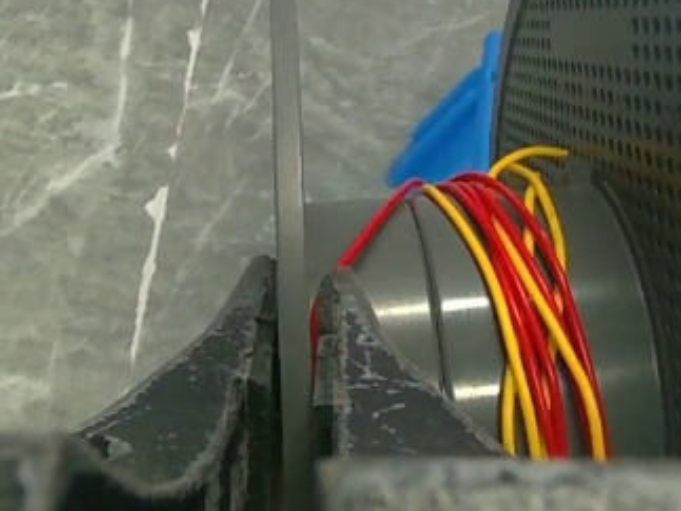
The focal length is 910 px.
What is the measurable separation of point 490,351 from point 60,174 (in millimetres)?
352

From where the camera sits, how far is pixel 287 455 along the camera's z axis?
0.346ft

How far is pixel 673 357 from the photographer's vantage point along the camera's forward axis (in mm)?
150

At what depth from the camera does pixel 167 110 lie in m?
0.51

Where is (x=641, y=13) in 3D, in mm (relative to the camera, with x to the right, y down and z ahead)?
(54, -43, 158)

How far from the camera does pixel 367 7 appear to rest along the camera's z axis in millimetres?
625

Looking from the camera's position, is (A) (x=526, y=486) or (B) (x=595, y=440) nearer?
(A) (x=526, y=486)

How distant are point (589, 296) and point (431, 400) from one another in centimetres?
7.7

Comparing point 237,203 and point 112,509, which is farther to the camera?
point 237,203

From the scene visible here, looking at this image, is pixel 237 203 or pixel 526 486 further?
pixel 237 203

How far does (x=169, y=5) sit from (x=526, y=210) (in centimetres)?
42.2

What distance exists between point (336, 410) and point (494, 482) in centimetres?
5.6

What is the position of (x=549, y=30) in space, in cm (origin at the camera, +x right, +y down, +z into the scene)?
(4.7, -5.0, 20.0)

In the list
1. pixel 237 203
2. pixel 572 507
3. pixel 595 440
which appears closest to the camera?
pixel 572 507

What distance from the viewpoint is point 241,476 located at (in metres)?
0.08

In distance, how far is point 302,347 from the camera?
0.372ft

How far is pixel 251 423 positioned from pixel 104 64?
1.464 ft

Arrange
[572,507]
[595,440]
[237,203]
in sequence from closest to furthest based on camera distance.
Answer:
1. [572,507]
2. [595,440]
3. [237,203]

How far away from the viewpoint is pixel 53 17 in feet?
1.63

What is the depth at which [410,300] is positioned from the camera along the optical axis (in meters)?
0.16

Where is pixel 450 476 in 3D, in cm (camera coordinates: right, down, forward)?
(0.4, 0.8, 3.5)

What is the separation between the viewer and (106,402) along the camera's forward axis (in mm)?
420

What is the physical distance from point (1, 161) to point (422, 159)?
228mm
